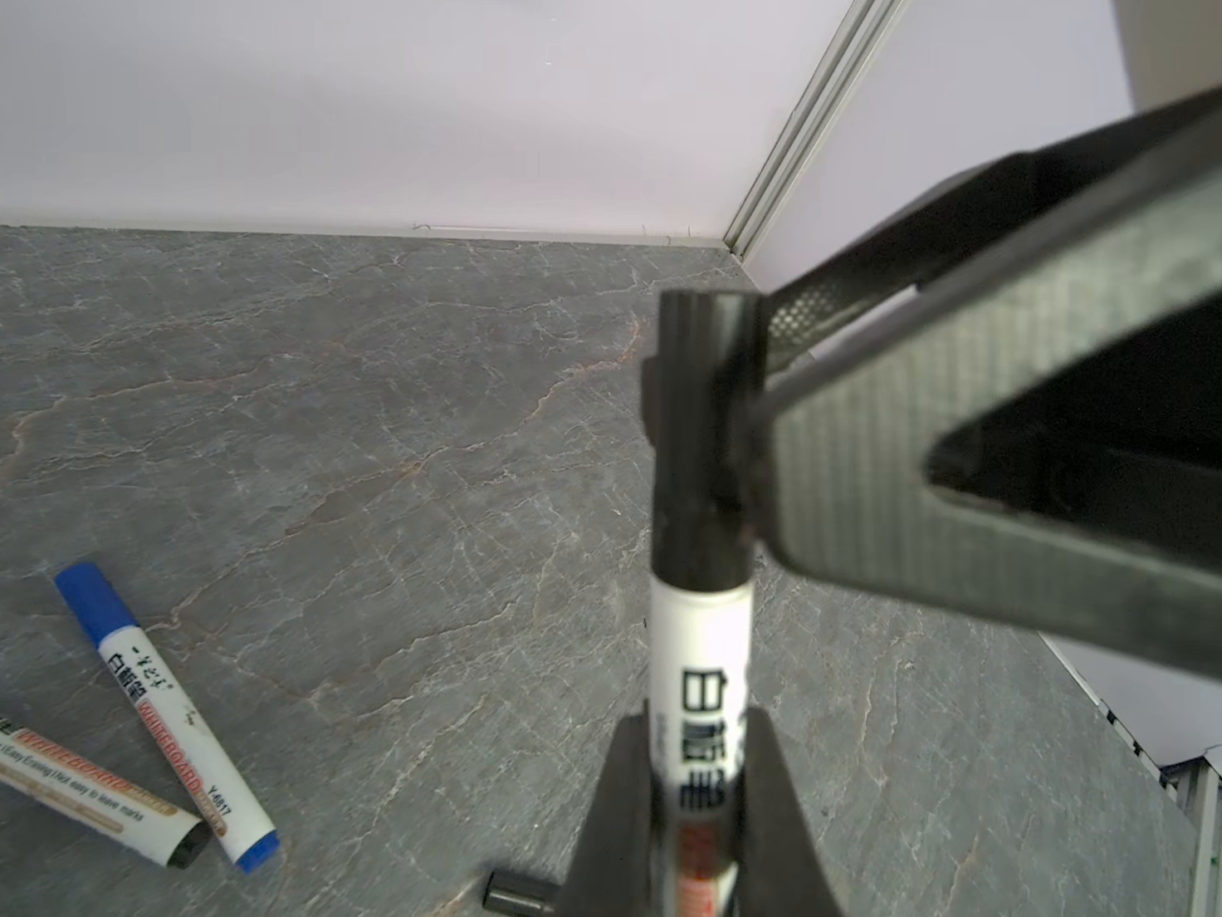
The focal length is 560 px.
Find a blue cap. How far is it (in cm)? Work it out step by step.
Position in the image: (85, 588)
Edges: (71, 566), (114, 631)
Size in the image = sqrt((114 - 71)**2 + (631 - 566)**2) = 78 px
Physical size ~ 3.3 cm
Depth = focal length * physical size / size in the image = 560 * 3.3 / 78 = 23.7 cm
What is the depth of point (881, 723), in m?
0.383
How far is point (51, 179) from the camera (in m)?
0.334
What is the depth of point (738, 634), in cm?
7.0
